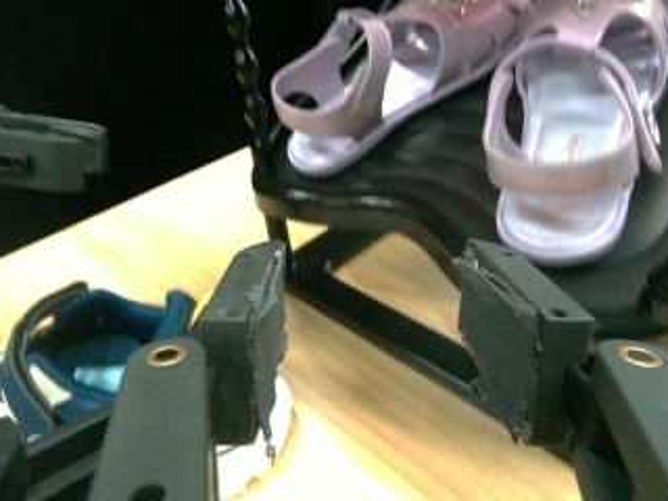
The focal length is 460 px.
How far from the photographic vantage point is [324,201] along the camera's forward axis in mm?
271

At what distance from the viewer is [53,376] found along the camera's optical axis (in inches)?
7.98

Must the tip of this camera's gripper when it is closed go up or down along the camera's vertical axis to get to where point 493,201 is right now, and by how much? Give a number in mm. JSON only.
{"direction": "up", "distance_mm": 32}

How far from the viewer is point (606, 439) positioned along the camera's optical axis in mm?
63

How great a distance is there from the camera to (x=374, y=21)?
0.794 ft

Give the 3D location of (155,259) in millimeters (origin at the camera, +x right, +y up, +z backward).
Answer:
(-168, -9, -429)

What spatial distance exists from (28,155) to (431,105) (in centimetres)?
22.4

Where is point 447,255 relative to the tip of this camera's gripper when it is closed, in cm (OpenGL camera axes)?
(4.7, 0.4, -11.1)

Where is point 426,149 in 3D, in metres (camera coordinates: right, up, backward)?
(0.057, 0.062, -0.276)

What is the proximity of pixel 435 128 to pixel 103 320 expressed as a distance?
0.224m

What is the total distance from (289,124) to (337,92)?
0.216 feet

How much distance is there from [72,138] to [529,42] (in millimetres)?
226

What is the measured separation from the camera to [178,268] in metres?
0.414

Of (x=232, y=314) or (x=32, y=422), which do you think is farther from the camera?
(x=32, y=422)

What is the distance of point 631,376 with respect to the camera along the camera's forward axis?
61 millimetres

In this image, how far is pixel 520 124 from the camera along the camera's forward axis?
0.786 ft

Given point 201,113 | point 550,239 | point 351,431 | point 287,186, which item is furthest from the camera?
point 201,113

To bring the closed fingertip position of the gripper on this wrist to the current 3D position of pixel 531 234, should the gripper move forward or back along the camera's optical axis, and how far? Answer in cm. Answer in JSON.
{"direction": "forward", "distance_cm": 8.9}

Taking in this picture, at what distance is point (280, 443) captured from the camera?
257 millimetres

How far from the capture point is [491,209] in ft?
0.759

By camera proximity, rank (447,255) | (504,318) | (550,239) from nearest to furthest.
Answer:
(504,318)
(550,239)
(447,255)

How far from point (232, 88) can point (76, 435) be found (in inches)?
50.94

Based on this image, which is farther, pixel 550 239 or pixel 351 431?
pixel 351 431

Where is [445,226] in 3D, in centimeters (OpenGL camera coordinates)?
(5.6, 1.2, -22.9)

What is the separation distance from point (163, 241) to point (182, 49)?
84.0 cm

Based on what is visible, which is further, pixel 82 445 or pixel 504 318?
pixel 504 318

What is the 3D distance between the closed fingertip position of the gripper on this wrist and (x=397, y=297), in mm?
244
